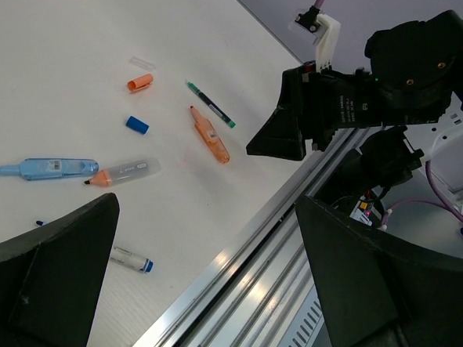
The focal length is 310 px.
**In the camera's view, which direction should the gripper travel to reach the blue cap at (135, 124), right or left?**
Left

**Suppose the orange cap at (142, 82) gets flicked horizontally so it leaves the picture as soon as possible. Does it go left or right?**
Left

